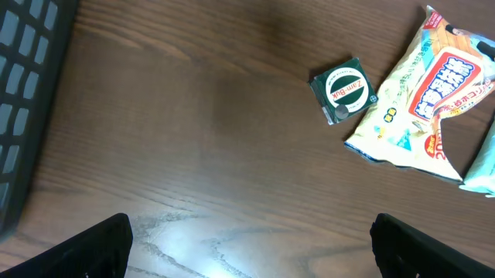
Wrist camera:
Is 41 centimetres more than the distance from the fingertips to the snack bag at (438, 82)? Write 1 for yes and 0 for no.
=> 1
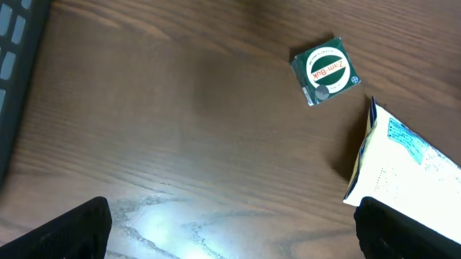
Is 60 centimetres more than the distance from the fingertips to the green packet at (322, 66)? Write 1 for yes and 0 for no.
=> 1
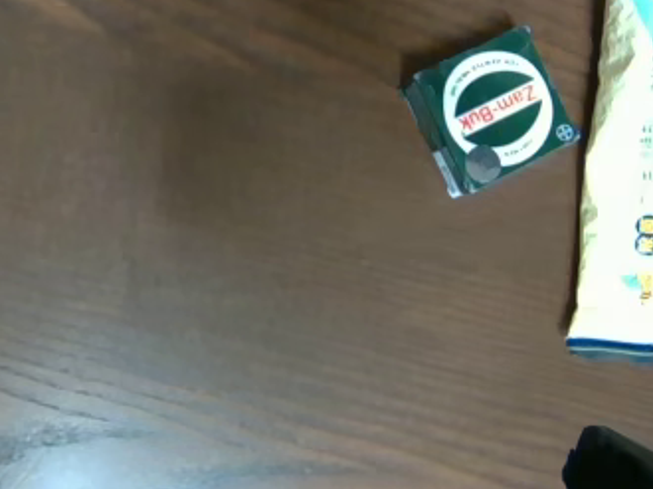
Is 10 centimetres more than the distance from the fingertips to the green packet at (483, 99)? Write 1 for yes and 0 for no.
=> 0
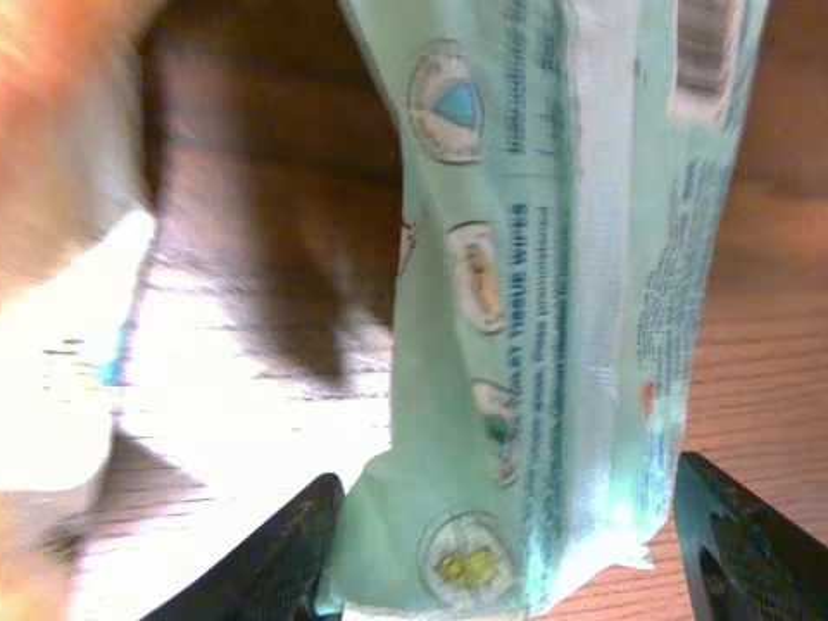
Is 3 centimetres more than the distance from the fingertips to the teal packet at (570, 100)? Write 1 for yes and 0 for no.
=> 0
